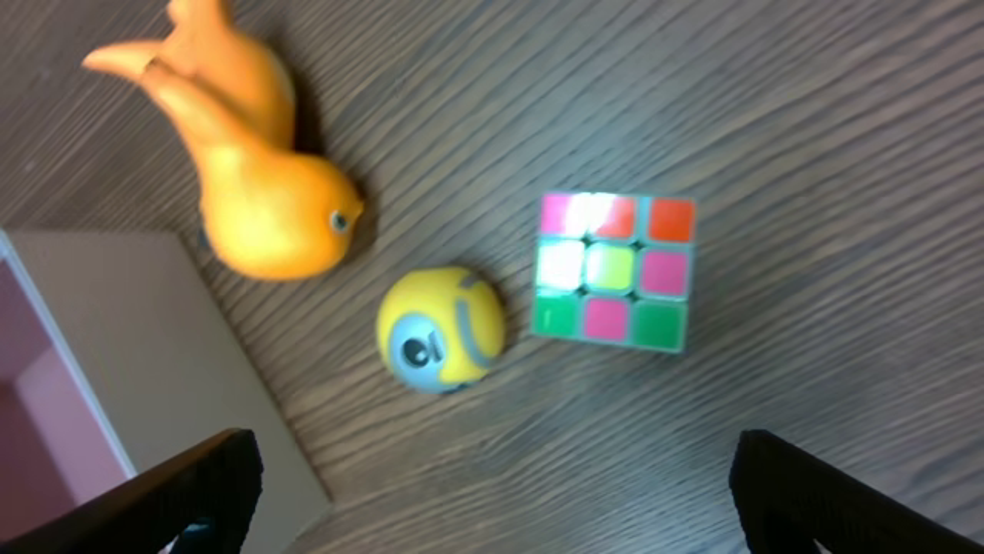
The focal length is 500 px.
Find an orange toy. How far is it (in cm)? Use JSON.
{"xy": [282, 205], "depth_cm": 22.1}
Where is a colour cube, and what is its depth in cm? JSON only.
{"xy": [617, 237], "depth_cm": 18.0}
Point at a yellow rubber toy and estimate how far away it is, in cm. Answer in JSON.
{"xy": [442, 317], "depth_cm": 20.4}
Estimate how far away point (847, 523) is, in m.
0.065
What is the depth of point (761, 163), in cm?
21.5
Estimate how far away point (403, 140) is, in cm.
26.1
